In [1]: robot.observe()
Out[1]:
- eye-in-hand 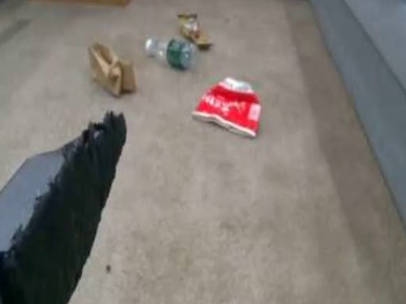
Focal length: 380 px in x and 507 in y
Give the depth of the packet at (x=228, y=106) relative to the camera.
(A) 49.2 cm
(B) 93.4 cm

B

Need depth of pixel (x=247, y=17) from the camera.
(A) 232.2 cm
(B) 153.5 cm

B

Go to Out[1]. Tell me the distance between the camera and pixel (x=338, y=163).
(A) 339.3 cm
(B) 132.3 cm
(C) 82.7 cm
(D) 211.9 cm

C

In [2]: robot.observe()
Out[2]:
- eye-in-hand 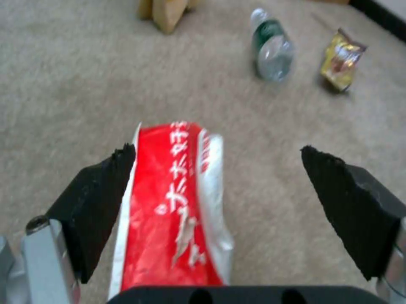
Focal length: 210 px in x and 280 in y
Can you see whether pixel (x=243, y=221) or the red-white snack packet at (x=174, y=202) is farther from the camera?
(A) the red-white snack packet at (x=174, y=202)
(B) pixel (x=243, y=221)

B

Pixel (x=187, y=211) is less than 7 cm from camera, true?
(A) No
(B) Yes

A

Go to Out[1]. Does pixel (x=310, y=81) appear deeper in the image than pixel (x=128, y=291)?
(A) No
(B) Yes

B

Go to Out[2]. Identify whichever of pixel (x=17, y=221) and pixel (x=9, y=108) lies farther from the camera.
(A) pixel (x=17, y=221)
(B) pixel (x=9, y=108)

B

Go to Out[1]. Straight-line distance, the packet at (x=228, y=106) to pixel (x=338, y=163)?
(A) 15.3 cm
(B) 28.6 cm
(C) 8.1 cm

B

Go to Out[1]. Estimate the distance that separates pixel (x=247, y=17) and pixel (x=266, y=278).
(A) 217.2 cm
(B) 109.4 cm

B

